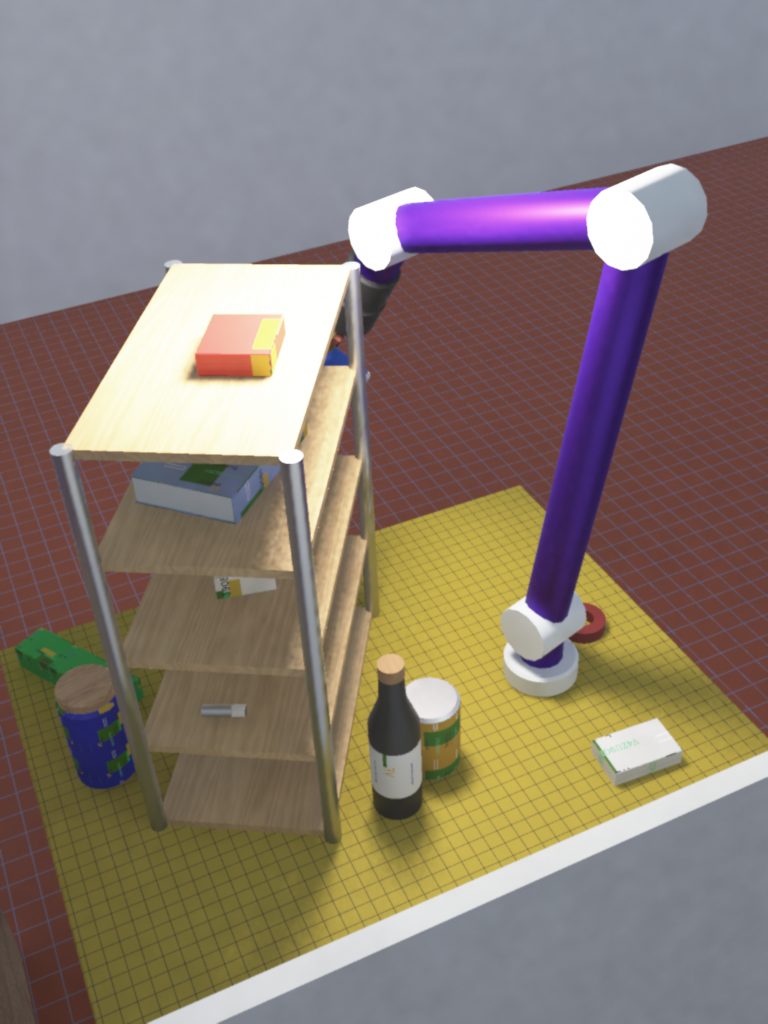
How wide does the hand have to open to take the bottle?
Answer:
0.06 meters.
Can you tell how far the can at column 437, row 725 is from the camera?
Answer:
1.30 meters.
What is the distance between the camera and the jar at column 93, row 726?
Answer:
1.30 meters.
